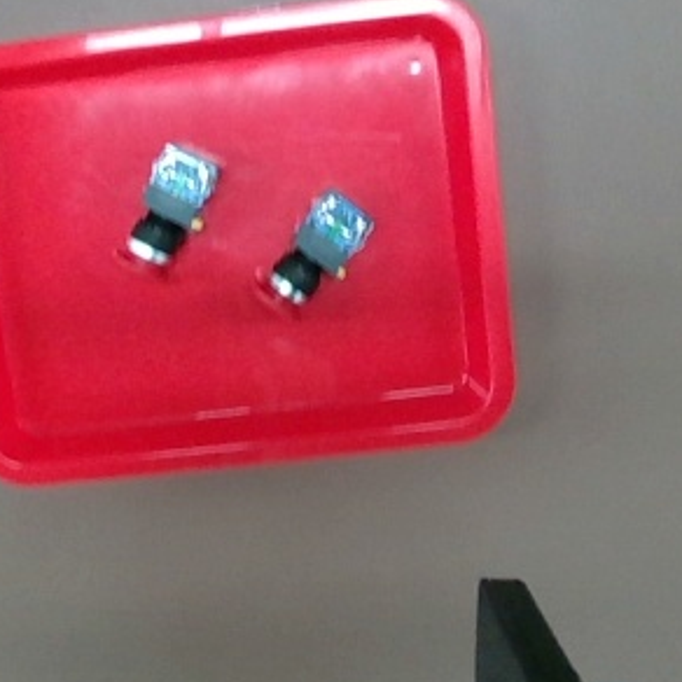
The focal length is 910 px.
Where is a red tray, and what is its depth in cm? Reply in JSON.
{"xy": [218, 398], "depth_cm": 56.6}
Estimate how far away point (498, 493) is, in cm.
57.1
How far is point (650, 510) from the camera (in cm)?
56.9
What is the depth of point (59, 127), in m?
0.545
